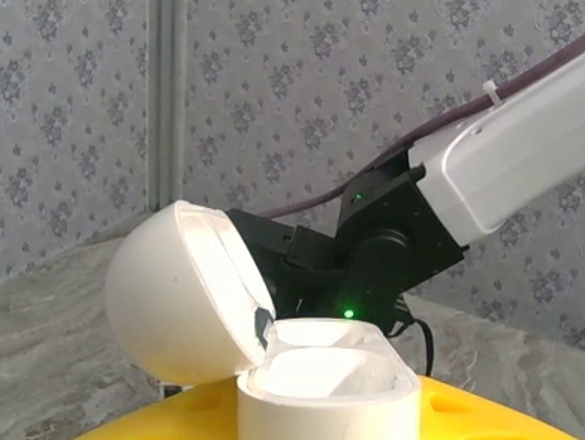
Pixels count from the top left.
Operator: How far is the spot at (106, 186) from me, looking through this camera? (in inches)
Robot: 33.5in
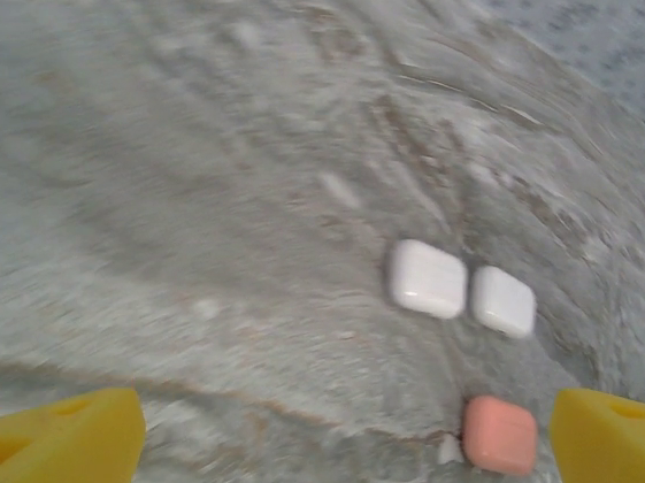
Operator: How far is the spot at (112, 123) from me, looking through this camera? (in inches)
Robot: 8.6in
